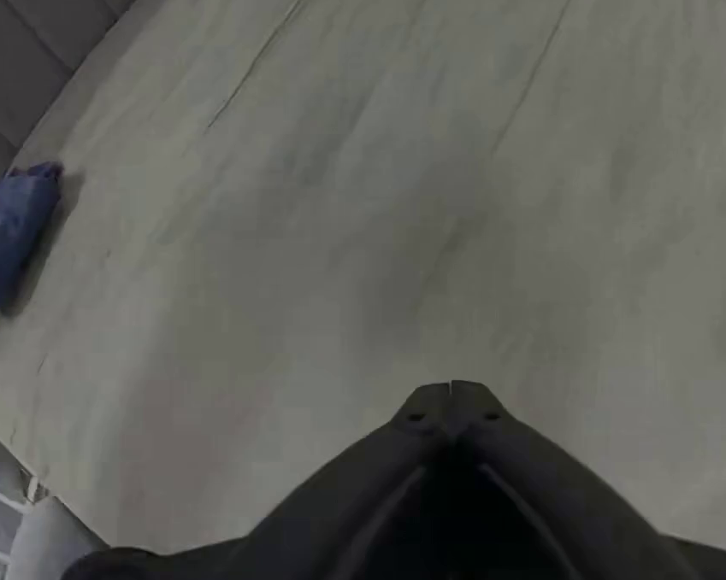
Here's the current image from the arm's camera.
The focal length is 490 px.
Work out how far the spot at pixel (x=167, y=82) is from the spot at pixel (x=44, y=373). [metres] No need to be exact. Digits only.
0.33

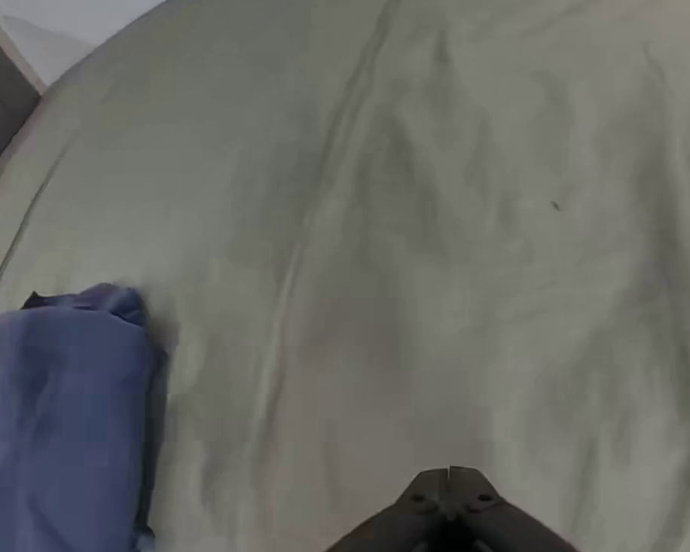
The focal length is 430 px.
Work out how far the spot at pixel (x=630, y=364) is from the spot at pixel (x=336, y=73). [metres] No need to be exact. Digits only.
0.31

